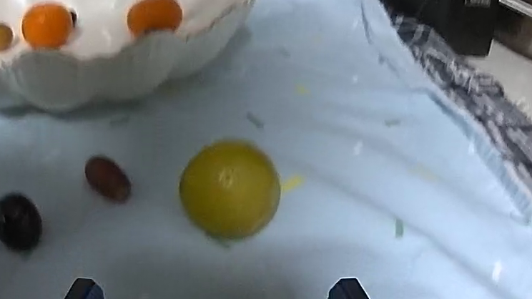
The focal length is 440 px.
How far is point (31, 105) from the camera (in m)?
0.281
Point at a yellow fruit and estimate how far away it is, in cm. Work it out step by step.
Position in the image: (231, 185)
Edge pixels: (195, 155), (265, 225)
Span in the image = sqrt((265 - 195)^2 + (225 - 155)^2) = 99 px
Actual span: about 4.6 cm
Distance from the camera = focal length * actual span / span in the image = 440 * 4.6 / 99 = 20.4 cm
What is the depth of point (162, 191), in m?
0.241
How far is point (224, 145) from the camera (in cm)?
20.8
